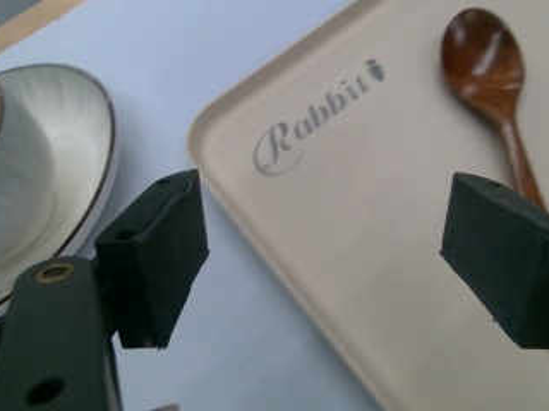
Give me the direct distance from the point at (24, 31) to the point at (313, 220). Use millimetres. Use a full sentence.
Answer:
The actual distance between the point at (24, 31) and the point at (313, 220) is close to 389 millimeters.
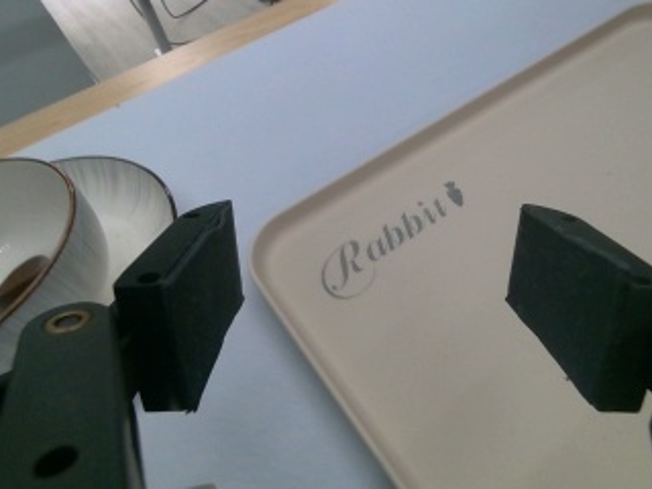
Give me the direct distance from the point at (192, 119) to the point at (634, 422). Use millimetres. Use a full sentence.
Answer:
The actual distance between the point at (192, 119) and the point at (634, 422) is close to 344 millimeters.
